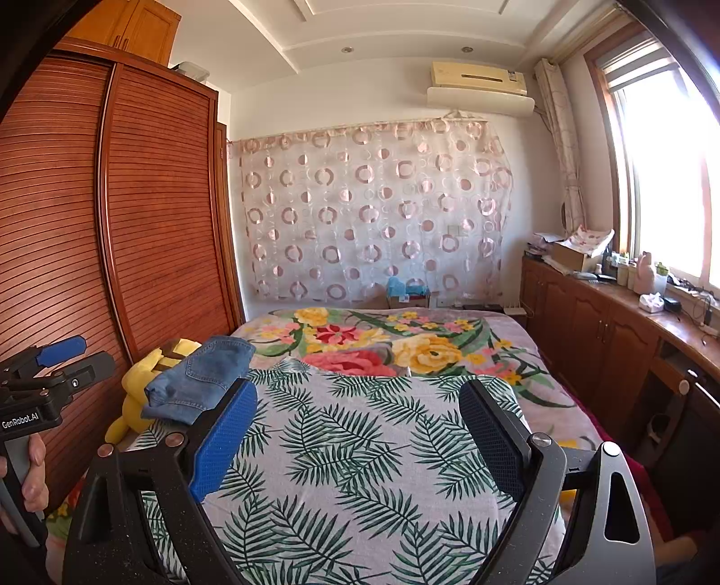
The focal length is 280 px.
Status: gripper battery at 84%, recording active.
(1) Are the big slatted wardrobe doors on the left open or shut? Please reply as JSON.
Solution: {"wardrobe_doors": "shut"}
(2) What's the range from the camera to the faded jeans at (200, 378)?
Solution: 48 cm
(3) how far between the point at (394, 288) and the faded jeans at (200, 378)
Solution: 190 cm
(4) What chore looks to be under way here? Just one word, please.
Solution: Folding
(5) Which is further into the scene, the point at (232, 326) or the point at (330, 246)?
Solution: the point at (330, 246)
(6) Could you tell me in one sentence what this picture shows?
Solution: A bedroom seen from a gripper-mounted camera, with patterned bedding, some folded denim on the bed, a wooden wardrobe on the left and a bright window above a cluttered wooden counter on the right.
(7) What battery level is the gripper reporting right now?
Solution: The gripper battery is at 84%.
